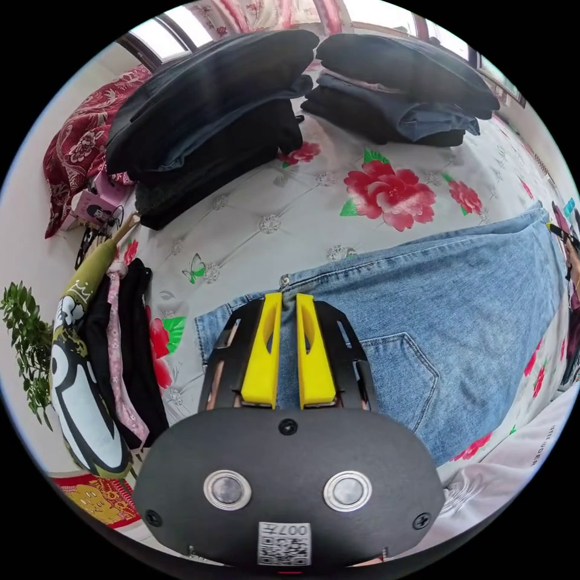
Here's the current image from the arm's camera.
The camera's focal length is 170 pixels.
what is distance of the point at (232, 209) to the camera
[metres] Roughly 0.272 metres.
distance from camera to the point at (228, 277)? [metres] Close to 0.251 metres.
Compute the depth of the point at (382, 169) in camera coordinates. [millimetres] 225 millimetres or so.
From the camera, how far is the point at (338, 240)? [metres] It's about 0.224 metres away.
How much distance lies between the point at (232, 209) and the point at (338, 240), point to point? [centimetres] 19.4 centimetres
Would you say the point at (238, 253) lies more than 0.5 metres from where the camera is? nope
